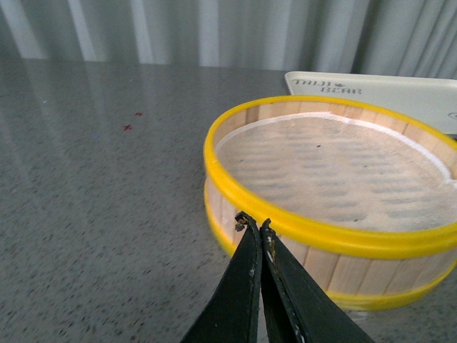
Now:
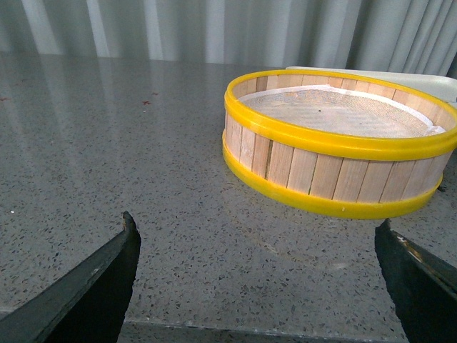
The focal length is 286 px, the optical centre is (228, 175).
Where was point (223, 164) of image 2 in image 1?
[204, 223]
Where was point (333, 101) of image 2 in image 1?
[334, 131]
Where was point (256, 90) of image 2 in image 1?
[246, 122]
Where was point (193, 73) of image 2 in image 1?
[184, 81]
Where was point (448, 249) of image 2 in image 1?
out of view
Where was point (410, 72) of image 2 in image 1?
[422, 74]
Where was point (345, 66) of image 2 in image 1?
[351, 68]
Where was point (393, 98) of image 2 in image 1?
[403, 133]
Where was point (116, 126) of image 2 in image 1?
[90, 165]
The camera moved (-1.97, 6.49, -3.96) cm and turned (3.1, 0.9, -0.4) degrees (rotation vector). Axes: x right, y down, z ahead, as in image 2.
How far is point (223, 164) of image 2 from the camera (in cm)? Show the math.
In image 1: (204, 223)
Lens distortion: small
Corrected for the turn = (204, 223) rotated by (-3.1, -0.9, 0.4) degrees = (199, 239)
Shift in y = 239 - 164 = 75 px
Pixels from centre = 239 - 175 = 64 px
Depth = (focal length * move down - pixels from centre * move ahead) / shift = (286 * 6.49 - 64 * (-3.96)) / 75 = (1856.14 - (-253.44)) / 75 = 2109.58 / 75 = 28.1 cm
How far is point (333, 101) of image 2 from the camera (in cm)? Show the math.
In image 1: (334, 131)
Lens distortion: small
Corrected for the turn = (334, 131) rotated by (-3.1, -0.9, 0.4) degrees = (328, 148)
Shift in y = 148 - 101 = 47 px
Pixels from centre = 148 - 175 = -27 px
Depth = (focal length * move down - pixels from centre * move ahead) / shift = (286 * 6.49 - (-27) * (-3.96)) / 47 = (1856.14 - 106.92) / 47 = 1749.22 / 47 = 37.2 cm
